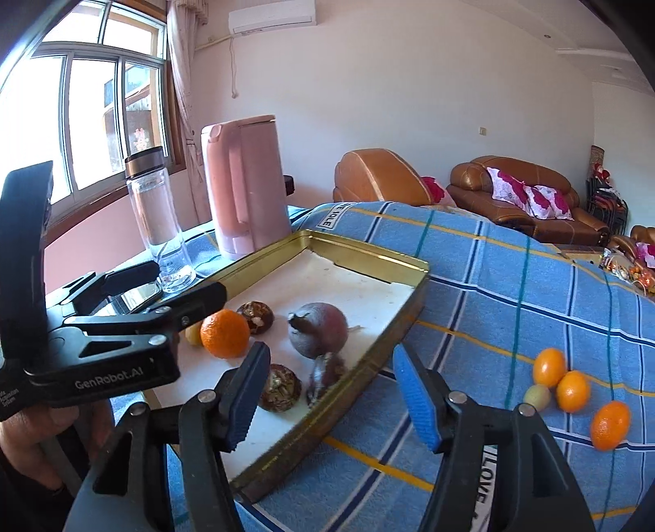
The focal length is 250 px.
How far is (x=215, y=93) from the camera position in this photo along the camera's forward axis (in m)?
1.735

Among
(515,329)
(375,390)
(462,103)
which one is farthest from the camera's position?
(462,103)

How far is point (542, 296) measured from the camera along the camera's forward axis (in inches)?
9.23

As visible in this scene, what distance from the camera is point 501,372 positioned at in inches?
7.46

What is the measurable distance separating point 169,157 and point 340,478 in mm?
2363

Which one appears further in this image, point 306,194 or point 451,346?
point 306,194

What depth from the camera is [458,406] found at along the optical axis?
0.067 metres

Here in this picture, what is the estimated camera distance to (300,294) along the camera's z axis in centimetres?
30.6

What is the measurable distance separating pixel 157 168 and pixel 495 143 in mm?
3082

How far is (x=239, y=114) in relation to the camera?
1.901 m

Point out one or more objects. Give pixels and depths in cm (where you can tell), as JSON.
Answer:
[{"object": "pale yellow fruit", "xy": [537, 396]}, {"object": "purple round fruit", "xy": [318, 330], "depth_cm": 19.7}, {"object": "clear glass bottle", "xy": [158, 221]}, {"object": "pink kettle", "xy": [246, 184], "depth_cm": 33.2}, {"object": "blue checked cloth", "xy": [512, 287], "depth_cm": 26.0}, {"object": "gold-rimmed tray", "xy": [369, 256], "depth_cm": 31.8}]

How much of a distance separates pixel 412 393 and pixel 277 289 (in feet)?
0.828

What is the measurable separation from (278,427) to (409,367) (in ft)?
0.404

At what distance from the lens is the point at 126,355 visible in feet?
0.217

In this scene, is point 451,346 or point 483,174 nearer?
point 451,346

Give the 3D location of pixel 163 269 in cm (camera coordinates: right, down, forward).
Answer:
(-25.2, -2.0, 32.1)

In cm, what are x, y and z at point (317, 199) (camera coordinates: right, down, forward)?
(-12.5, -82.8, 244.5)

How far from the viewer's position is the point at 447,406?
0.228ft
